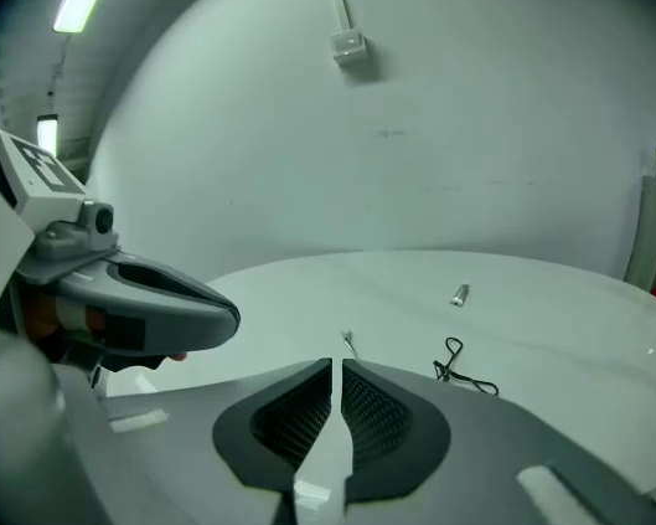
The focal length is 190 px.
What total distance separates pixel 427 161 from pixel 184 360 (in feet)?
2.10

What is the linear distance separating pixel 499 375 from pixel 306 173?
23.34 inches

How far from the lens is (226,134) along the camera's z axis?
55.8 centimetres

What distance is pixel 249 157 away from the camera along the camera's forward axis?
1.846ft

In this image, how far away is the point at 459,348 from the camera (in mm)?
173

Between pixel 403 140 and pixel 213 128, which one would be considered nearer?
pixel 403 140

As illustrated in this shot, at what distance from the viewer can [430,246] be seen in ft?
1.56

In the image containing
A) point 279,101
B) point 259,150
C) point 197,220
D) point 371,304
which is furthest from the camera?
point 197,220

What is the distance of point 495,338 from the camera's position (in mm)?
167

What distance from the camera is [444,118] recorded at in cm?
34.6

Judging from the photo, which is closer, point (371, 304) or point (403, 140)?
point (371, 304)

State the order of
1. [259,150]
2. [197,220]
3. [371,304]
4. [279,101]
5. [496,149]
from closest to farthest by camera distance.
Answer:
[371,304] < [496,149] < [279,101] < [259,150] < [197,220]

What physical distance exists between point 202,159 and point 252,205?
1.047ft

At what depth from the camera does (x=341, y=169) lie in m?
0.49

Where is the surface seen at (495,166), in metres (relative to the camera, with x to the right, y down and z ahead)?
(0.414, -0.247, 0.339)

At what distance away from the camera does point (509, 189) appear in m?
0.34

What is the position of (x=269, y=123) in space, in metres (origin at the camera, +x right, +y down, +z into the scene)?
(-0.185, -0.428, 0.497)

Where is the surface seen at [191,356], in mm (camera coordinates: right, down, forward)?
(-210, 140, 233)

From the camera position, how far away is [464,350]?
16.8cm

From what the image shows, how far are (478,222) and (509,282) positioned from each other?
8.36 inches

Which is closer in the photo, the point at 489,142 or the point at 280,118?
the point at 489,142

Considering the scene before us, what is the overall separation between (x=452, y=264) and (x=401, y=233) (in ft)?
0.55

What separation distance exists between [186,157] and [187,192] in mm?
159
